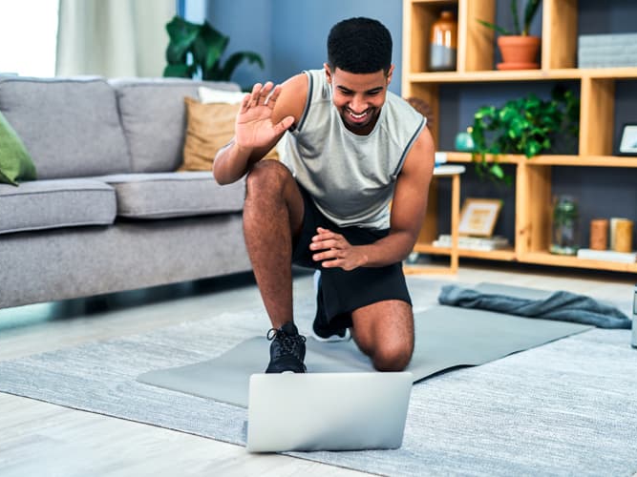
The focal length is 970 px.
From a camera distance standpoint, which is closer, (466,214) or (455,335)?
(455,335)

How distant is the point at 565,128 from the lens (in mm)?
4391

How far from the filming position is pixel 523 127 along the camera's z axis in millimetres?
4225

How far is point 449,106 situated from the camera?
4.80 m

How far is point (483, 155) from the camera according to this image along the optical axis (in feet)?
14.3

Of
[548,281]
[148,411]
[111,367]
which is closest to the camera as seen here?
[148,411]

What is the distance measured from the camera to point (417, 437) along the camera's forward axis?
1.91 meters

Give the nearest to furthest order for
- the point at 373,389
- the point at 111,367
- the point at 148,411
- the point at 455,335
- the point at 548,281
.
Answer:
the point at 373,389 → the point at 148,411 → the point at 111,367 → the point at 455,335 → the point at 548,281

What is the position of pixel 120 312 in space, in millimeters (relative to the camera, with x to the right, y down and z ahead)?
(-662, 248, 3247)

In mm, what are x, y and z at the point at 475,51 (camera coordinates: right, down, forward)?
(725, -865, 4477)

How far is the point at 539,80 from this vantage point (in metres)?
4.49

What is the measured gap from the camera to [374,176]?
7.54 ft

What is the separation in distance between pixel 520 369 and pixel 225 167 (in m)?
0.93

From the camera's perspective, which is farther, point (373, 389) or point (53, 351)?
point (53, 351)

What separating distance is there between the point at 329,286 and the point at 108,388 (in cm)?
60

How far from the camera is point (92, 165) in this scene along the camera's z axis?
3687mm

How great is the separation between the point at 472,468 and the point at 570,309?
156 centimetres

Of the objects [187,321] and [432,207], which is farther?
[432,207]

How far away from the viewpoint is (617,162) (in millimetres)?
4011

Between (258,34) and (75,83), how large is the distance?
179 centimetres

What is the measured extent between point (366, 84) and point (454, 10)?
2813 millimetres

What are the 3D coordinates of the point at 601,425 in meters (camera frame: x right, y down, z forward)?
(0.59, 0.39, 2.00)

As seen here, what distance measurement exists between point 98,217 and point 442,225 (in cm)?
221
